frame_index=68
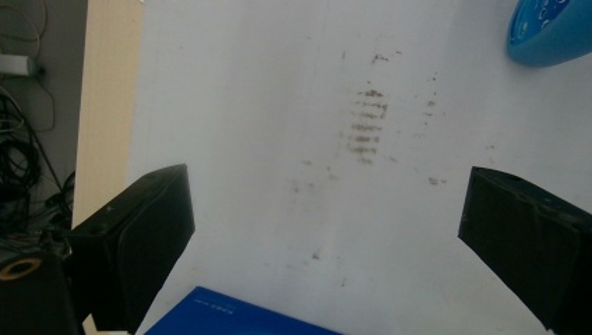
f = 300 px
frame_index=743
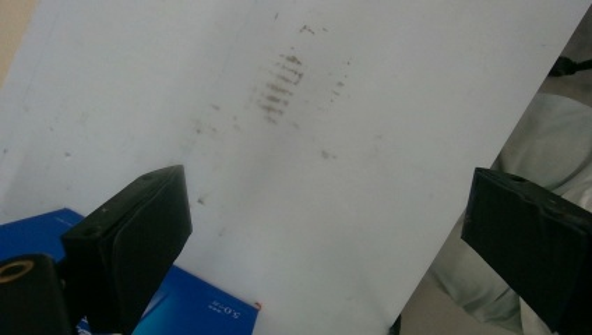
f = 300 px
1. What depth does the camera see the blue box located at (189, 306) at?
Approx. 29.7 cm.
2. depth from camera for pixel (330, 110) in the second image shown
Approx. 31.9 cm.
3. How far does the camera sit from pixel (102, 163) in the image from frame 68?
Approx. 39.0 cm.
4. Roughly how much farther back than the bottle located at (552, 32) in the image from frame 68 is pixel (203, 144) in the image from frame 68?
Approx. 13.9 cm.
